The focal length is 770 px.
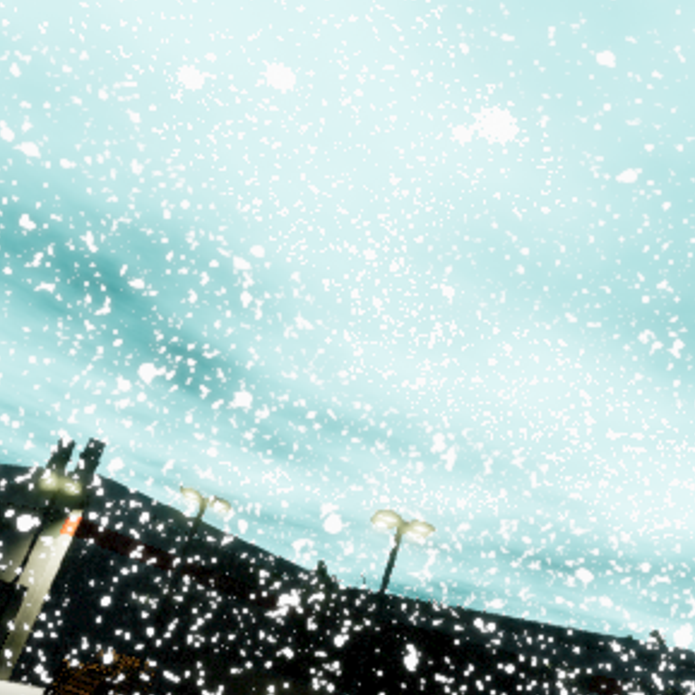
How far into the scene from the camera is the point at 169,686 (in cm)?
4556

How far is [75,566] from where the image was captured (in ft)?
136

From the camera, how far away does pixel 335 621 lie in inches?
1795

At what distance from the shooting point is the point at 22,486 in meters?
47.2

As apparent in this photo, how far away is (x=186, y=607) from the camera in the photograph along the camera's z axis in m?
46.8

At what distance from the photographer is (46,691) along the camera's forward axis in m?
35.9

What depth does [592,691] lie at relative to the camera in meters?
42.1

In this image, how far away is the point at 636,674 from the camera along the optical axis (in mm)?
41126
